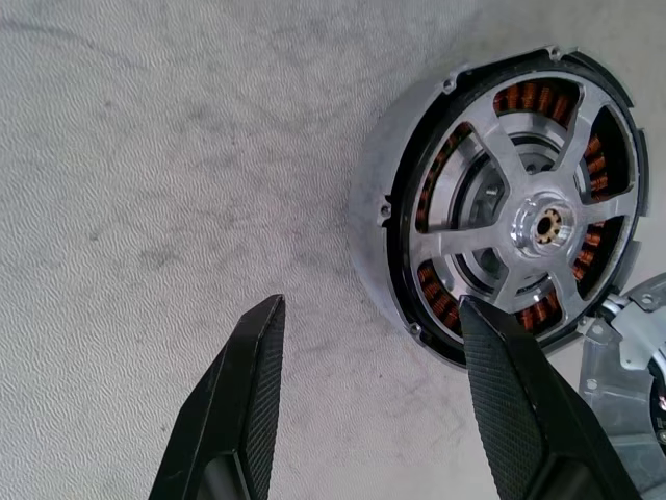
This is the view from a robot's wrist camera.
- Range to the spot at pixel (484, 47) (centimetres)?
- 13.5 centimetres
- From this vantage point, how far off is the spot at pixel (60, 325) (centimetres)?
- 10.4 centimetres
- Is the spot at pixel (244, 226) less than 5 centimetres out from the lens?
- No
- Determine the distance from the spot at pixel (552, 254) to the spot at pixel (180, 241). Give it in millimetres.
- 106 millimetres
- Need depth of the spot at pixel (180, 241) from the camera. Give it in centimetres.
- 11.0 centimetres
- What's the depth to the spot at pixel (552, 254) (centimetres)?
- 12.1 centimetres
